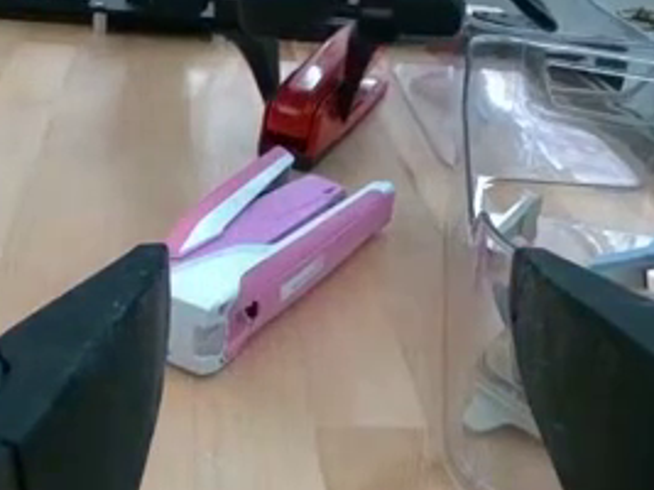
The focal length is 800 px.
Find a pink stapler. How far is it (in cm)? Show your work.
Location: (268, 233)
Edges: (212, 195), (301, 296)
Size in the image = √((301 - 212)² + (296 - 195)²) = 135 px
Real size ≈ 6.7 cm
Distance from the camera = focal length × real size / size in the image = 800 × 6.7 / 135 = 39.7 cm
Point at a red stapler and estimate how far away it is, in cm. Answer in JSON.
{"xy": [329, 96], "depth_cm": 51.2}
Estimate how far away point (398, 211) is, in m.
0.471
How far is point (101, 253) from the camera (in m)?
0.401
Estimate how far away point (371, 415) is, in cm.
31.8
